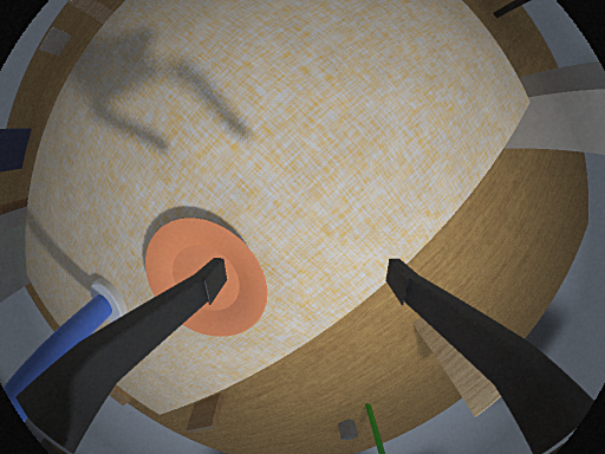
Prompt: Can you tell how far the plate near (189, 254) is from the camera? (in inches)
Response: 9.6 inches

Prompt: Can you tell me which is farther away, the point at (332, 255) or the point at (297, 370)?
Response: the point at (297, 370)

Prompt: What is the distance between the camera and the point at (177, 99)? (in inches)
Response: 7.7 inches

Prompt: Which is farther away in this picture, the point at (174, 77) or the point at (519, 186)?
Response: the point at (519, 186)

